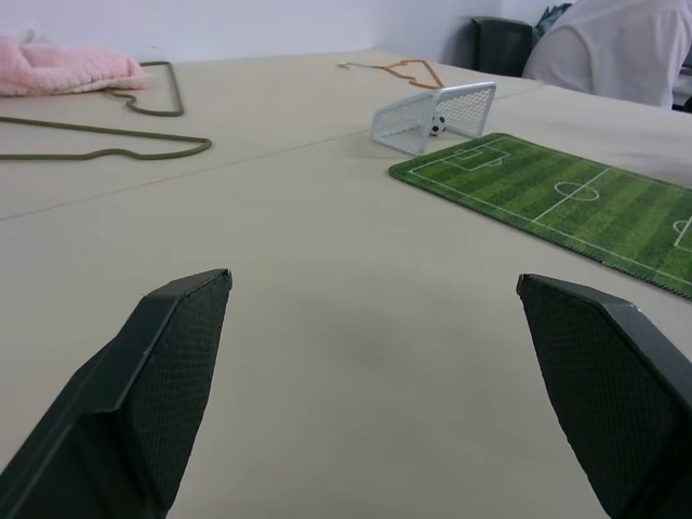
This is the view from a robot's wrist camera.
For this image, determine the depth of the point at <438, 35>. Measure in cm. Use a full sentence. The distance between the lens and the point at <438, 35> is 102.2 centimetres.
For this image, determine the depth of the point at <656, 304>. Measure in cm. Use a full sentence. The distance between the lens and the point at <656, 304> is 21.6 centimetres.
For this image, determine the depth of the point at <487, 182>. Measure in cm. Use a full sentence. The distance between the lens and the point at <487, 182> is 33.5 centimetres.
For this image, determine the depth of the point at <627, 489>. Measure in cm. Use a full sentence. The distance between the lens and the point at <627, 489> is 6.4 centimetres.
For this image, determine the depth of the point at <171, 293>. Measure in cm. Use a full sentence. The distance between the lens and the point at <171, 293> is 7.7 centimetres.
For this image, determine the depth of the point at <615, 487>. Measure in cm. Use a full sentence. The distance between the lens and the point at <615, 487> is 6.7 centimetres.
